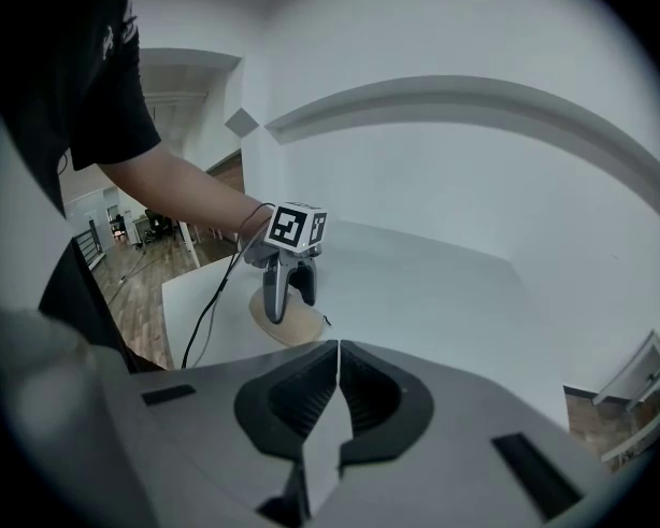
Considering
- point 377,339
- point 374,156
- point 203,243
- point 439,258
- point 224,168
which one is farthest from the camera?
point 203,243

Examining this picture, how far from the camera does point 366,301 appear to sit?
37.9 cm

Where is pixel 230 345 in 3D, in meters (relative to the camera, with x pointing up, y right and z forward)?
(-0.155, -0.190, 0.265)

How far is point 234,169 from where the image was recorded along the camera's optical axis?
1.896 m

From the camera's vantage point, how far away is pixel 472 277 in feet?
1.451

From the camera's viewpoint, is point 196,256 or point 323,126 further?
point 196,256

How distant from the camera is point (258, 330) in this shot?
30.1 cm

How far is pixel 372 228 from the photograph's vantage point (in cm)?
92.6

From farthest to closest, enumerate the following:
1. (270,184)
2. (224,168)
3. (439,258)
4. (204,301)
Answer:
1. (224,168)
2. (270,184)
3. (439,258)
4. (204,301)

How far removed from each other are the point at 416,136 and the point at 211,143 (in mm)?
3034

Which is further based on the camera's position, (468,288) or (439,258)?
(439,258)

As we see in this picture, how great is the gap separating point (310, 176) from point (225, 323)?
1134 millimetres

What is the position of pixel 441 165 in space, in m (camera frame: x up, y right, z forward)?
(0.464, 0.516, 0.593)

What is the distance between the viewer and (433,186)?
0.658 meters

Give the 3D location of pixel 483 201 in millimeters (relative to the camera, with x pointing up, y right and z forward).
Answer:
(282, 688, 532)

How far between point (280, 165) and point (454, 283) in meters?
1.479

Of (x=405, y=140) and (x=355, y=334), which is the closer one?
(x=355, y=334)

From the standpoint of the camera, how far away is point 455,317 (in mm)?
309

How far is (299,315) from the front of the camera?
26.8 centimetres

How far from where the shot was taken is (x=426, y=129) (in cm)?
55.9

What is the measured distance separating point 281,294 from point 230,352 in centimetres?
15.8

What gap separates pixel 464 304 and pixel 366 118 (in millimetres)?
998

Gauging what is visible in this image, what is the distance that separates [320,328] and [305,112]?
1.254 metres
